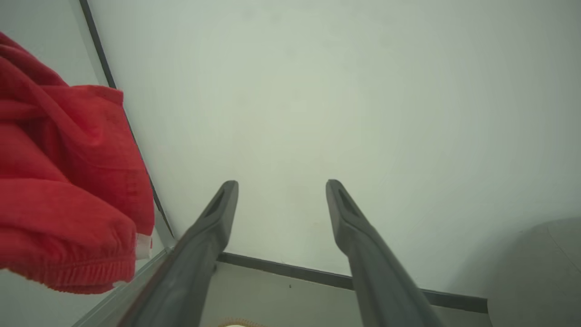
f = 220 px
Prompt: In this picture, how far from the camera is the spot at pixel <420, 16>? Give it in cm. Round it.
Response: ~37 centimeters

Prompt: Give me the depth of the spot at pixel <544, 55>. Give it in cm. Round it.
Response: ~33 centimeters

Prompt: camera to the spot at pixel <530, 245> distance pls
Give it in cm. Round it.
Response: ~36 centimeters

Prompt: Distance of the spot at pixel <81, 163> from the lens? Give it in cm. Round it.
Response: ~15 centimeters

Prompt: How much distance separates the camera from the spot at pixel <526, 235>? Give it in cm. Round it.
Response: ~38 centimeters

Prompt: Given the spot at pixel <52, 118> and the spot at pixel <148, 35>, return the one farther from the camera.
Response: the spot at pixel <148, 35>

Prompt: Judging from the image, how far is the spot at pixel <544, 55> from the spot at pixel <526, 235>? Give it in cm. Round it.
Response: ~30 centimeters

